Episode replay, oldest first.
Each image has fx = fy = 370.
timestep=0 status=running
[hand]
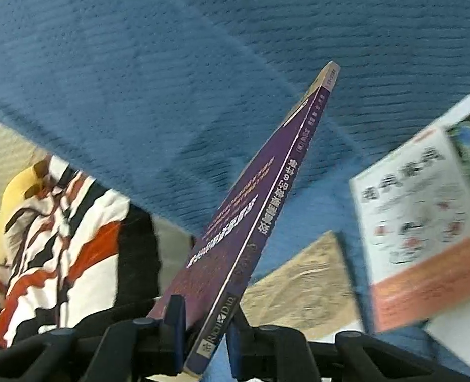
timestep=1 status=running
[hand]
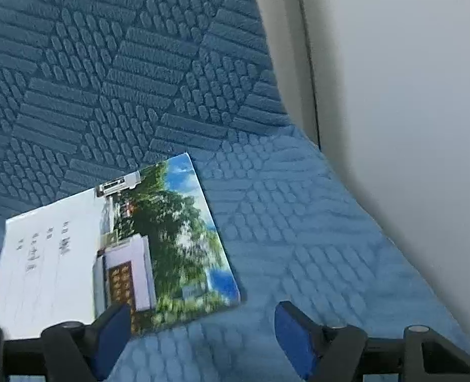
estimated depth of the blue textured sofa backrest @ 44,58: 11 in
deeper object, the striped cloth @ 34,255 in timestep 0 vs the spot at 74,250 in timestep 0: the striped cloth @ 34,255 in timestep 0
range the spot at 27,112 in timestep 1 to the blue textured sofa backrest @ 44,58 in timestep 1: 2 in
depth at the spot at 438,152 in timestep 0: 15 in
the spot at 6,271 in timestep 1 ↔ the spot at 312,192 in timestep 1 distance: 9 in
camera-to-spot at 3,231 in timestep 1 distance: 11 in
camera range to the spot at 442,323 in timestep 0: 12 in
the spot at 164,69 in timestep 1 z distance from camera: 12 in
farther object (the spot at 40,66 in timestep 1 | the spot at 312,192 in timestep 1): the spot at 40,66 in timestep 1
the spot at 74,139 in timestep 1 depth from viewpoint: 13 in
